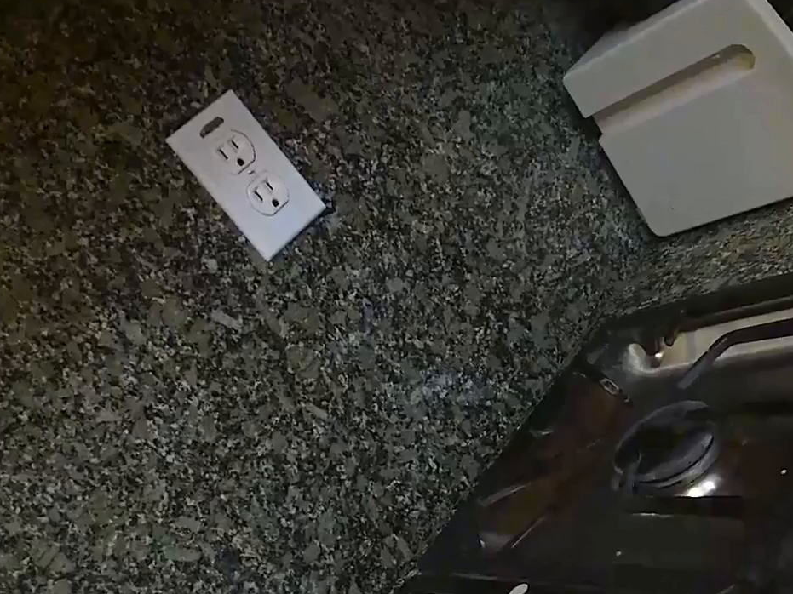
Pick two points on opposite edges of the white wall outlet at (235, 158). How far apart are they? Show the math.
True span: about 11.2 cm
Opposite edges: (198, 114), (297, 233)
Apparent span = sqrt((297 - 198)^2 + (233 - 114)^2) = 155 px
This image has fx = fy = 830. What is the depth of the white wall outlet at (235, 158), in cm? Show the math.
Depth = focal length * true span / apparent span = 830 * 11.2 / 155 = 60.0 cm
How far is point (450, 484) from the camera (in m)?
0.66
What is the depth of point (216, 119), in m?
0.59
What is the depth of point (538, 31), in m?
0.75
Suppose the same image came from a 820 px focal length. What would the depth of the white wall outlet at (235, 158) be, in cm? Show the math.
Depth = focal length * true span / apparent span = 820 * 11.2 / 155 = 59.3 cm
